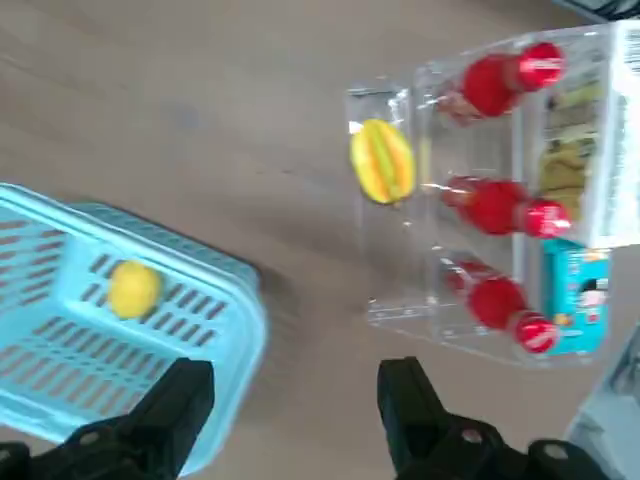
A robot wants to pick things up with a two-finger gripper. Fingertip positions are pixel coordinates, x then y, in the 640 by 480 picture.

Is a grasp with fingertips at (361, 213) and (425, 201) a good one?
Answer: No

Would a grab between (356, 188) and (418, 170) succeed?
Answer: Yes

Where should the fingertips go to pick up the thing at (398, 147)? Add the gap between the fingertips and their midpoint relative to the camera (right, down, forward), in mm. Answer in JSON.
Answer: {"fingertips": [[354, 184], [418, 167]], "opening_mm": 82, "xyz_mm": [79, -85, 480]}

